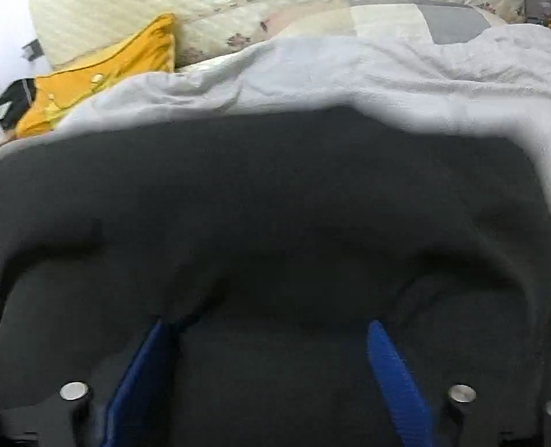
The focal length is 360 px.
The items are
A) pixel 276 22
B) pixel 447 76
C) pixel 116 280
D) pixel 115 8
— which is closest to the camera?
pixel 116 280

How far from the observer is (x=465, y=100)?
459mm

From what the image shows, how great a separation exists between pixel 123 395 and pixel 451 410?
76 mm

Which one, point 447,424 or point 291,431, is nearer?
point 447,424

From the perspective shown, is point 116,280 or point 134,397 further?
point 116,280

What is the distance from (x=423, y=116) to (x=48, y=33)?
132.6cm

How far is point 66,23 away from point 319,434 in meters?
1.417

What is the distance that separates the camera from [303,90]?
0.582 m

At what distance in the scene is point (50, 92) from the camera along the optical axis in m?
0.963

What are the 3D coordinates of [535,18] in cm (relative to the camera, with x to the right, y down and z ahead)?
(87.5, -68.8, 79.5)

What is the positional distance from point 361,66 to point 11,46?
153.9 centimetres

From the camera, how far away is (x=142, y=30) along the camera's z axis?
934 millimetres

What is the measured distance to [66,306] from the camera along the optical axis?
0.118m

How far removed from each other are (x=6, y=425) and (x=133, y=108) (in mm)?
668

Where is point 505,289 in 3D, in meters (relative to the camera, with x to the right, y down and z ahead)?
(0.090, 0.025, 0.116)

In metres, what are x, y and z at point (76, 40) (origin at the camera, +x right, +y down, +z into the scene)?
(-0.717, -0.673, 1.018)

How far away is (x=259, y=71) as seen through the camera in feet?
2.020

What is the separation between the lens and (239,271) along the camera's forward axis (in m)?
0.127

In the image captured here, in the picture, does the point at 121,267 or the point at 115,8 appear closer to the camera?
the point at 121,267

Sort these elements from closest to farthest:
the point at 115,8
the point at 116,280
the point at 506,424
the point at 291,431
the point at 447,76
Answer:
the point at 506,424
the point at 291,431
the point at 116,280
the point at 447,76
the point at 115,8

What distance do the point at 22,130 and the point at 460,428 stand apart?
50.10 inches

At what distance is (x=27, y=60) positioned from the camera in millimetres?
1176

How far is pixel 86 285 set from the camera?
125 millimetres
